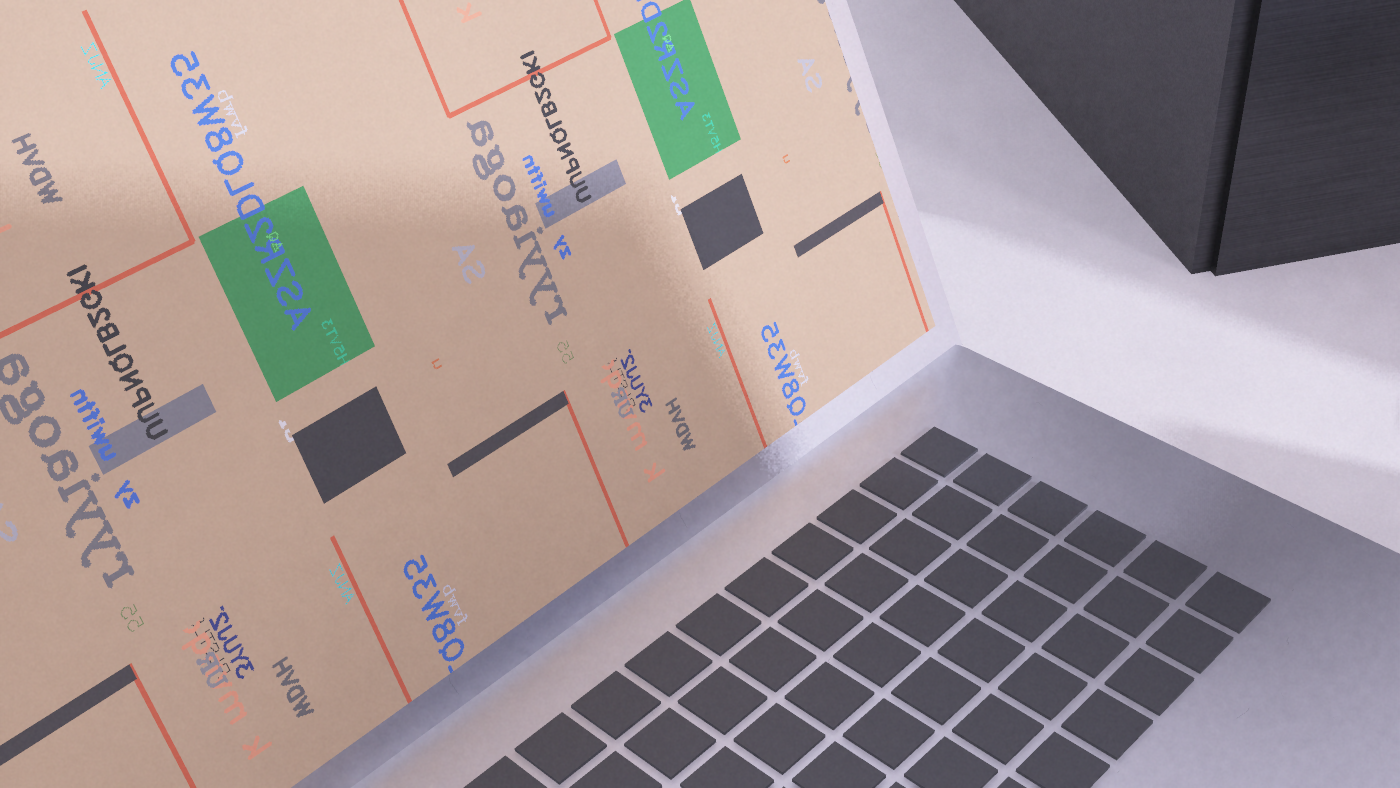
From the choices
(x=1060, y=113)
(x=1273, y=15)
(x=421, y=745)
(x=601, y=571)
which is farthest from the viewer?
(x=1060, y=113)

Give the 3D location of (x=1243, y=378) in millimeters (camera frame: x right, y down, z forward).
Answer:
(172, -5, 574)

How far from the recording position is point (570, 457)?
477 millimetres

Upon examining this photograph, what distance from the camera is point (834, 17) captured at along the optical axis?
0.537 meters

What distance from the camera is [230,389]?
0.415 m

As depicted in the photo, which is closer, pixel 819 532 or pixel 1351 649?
pixel 1351 649

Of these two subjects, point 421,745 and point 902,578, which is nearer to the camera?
point 421,745

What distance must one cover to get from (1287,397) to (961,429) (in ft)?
0.359

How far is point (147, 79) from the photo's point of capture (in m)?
0.401

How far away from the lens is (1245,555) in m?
0.492

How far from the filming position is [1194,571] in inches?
19.13

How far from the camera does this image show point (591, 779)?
0.435 metres

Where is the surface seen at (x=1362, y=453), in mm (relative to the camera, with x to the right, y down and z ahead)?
(199, 18, 543)

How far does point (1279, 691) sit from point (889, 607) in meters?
0.100

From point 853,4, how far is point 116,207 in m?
0.463

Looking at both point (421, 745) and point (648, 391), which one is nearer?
point (421, 745)

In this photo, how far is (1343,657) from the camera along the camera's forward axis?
18.13 inches

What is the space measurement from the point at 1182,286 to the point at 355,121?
30.7 centimetres

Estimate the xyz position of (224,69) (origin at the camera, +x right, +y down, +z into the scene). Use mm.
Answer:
(-109, -74, 413)

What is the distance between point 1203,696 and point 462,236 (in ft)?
0.715

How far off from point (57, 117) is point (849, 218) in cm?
23.8

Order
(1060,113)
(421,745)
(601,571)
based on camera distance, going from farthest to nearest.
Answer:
(1060,113), (601,571), (421,745)

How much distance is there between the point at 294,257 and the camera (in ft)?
1.394
